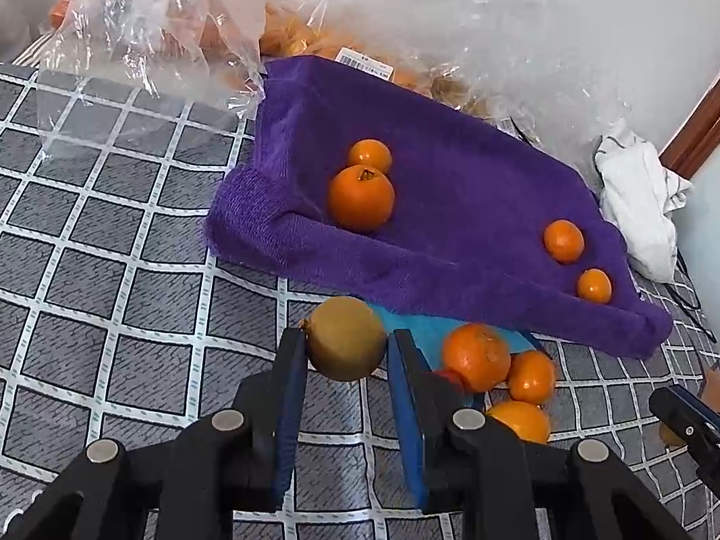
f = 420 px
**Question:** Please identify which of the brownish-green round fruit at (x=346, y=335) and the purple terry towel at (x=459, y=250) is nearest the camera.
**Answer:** the brownish-green round fruit

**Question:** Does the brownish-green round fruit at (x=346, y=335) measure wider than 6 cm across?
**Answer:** no

